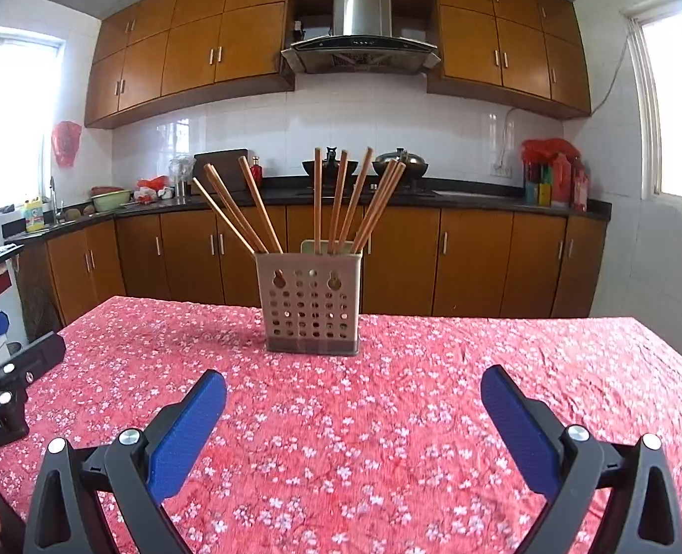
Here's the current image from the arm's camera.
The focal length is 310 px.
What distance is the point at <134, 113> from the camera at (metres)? 1.60
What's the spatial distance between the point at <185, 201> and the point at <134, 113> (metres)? 0.96
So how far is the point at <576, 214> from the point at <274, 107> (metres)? 1.99
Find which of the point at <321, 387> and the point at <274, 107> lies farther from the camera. point at <274, 107>
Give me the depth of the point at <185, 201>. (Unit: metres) 1.56
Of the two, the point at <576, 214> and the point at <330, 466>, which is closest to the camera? point at <330, 466>
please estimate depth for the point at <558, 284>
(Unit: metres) 1.48
